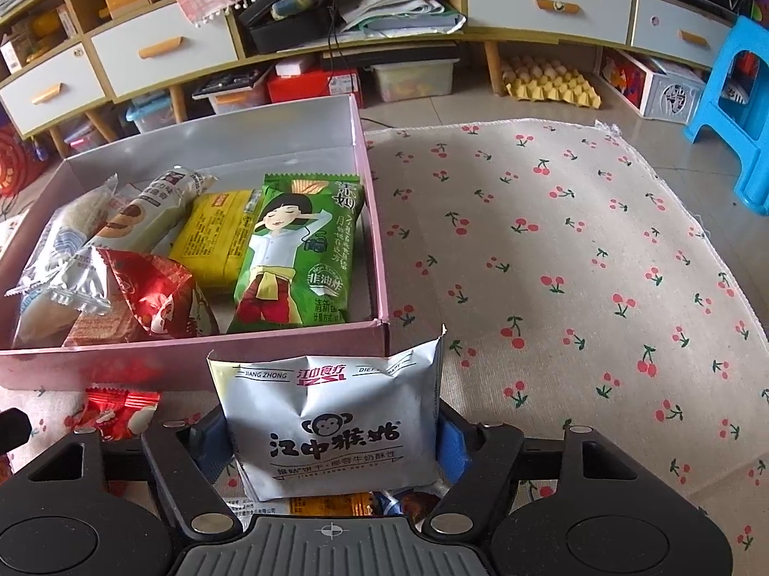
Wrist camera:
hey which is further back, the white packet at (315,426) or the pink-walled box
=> pink-walled box
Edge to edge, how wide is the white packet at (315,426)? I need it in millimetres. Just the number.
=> 58
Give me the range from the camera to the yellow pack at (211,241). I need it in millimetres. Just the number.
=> 213
